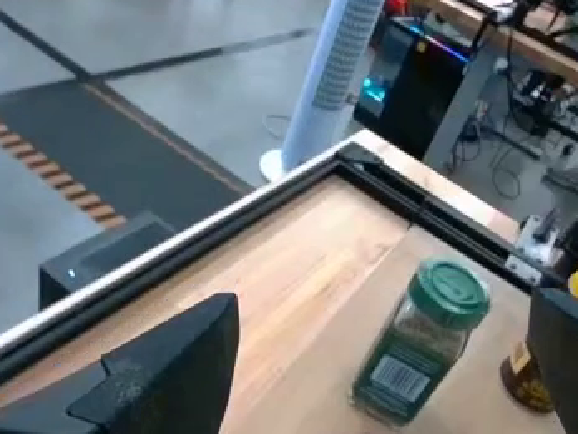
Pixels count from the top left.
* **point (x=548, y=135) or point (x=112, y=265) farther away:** Point (x=548, y=135)
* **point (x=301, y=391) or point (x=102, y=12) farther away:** Point (x=102, y=12)
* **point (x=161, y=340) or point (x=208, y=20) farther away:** Point (x=208, y=20)
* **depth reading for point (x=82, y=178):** 1.9m
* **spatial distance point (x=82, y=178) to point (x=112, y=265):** 1.0m
